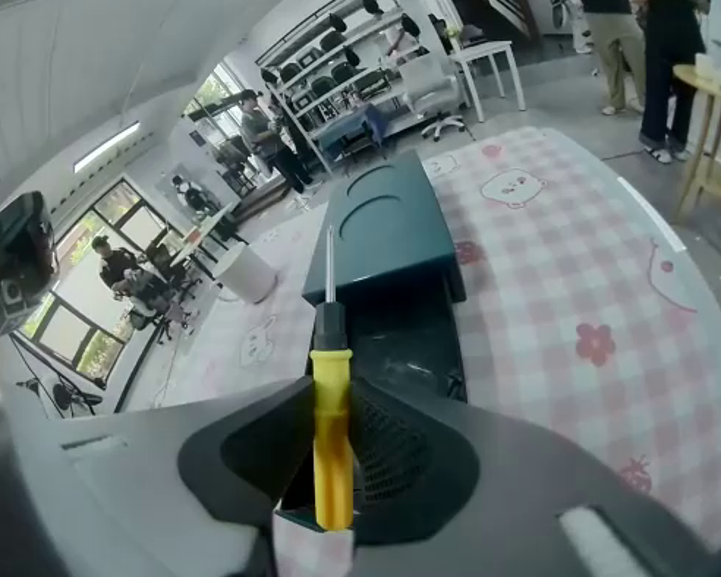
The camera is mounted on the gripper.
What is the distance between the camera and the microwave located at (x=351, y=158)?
I'd need a view that shows the microwave, and this one doesn't.
